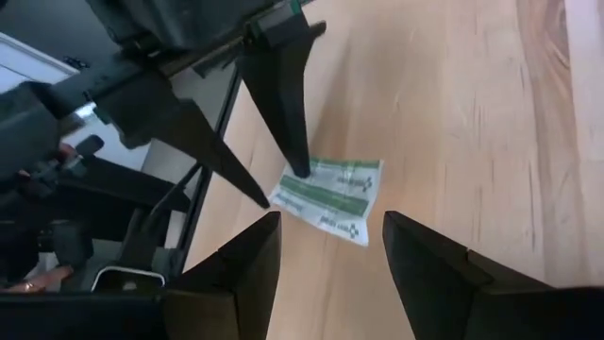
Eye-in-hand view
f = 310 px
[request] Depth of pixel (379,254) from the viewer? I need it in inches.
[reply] About 4.9 in.
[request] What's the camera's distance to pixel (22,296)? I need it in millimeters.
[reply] About 35 mm.
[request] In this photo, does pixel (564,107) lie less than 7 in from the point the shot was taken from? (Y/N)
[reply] Y.
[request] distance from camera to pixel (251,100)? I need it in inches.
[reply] About 9.4 in.
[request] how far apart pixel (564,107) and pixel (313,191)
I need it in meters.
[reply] About 0.105 m.
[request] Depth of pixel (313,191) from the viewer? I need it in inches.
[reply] About 6.3 in.
